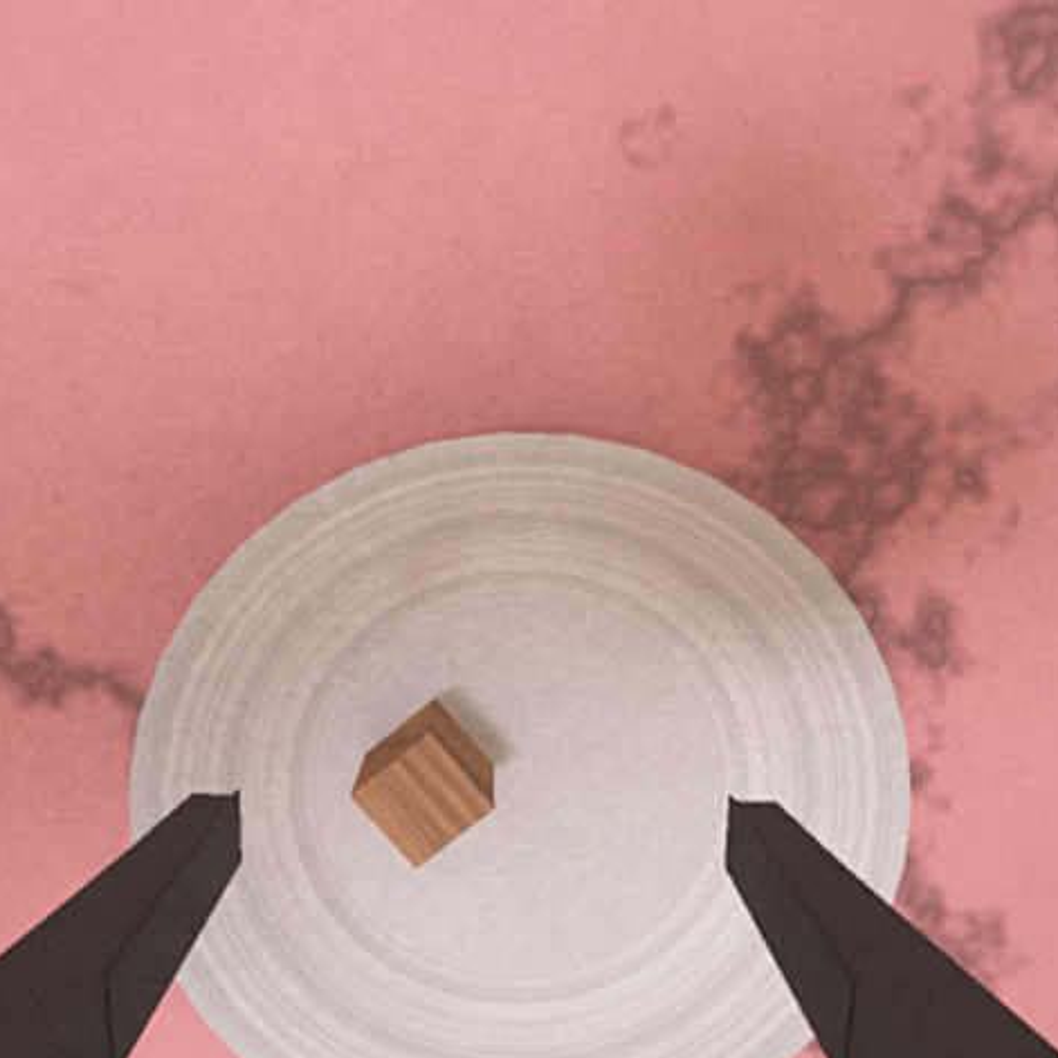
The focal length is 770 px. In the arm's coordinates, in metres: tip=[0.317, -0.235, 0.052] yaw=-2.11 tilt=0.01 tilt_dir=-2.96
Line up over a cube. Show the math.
Cube: at (425, 785)
Going straight down, the gripper lands at: (484, 645)
Gap right in the picture ~ -0.016 m
Gap up in the picture ~ -0.032 m
Picture right, in the arm's axes = (cos(yaw), sin(yaw)) = (cos(-2.11), sin(-2.11)) = (-0.513, -0.858)
Picture up, in the arm's axes = (-sin(yaw), cos(yaw)) = (0.858, -0.513)
Move = gap right * picture right + gap up * picture up = -0.016 * (-0.513, -0.858) + (-0.032) * (0.858, -0.513) = (-0.019, 0.030) m
Goal = tip + move = (0.317, -0.235) + (-0.019, 0.030) = (0.298, -0.205) m
Distance to move = sqrt((-0.019)**2 + 0.030**2) = 0.036 m
Already lined up (within 0.02 m)? 0.036 >= 0.02, so no
